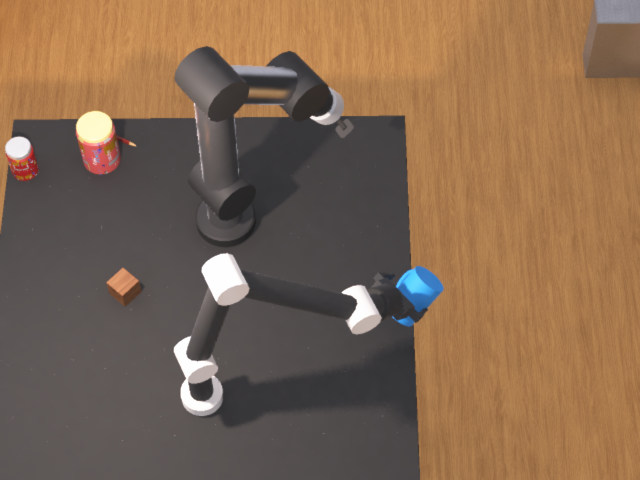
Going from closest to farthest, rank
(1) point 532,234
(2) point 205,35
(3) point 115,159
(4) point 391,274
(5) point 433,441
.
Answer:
(4) point 391,274 → (3) point 115,159 → (5) point 433,441 → (1) point 532,234 → (2) point 205,35

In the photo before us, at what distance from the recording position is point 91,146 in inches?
139.75

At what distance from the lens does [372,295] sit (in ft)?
10.46

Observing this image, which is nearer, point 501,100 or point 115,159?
point 115,159

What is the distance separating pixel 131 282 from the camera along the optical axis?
135.61 inches

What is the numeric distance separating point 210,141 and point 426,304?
0.59m

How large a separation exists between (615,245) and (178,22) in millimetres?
1591

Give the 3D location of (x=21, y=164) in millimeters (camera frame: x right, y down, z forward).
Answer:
(-689, -174, 3583)

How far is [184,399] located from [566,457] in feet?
4.55

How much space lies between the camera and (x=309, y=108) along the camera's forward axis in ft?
10.98

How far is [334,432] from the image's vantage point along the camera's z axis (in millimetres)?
3310

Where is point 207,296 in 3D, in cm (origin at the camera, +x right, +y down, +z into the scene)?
(-21.8, 11.0, 301.1)

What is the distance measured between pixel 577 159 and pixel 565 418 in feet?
2.87

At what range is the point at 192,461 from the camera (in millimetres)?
3279

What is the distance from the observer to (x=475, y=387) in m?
4.38

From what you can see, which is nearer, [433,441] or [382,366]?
[382,366]

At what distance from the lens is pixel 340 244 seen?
3550 mm
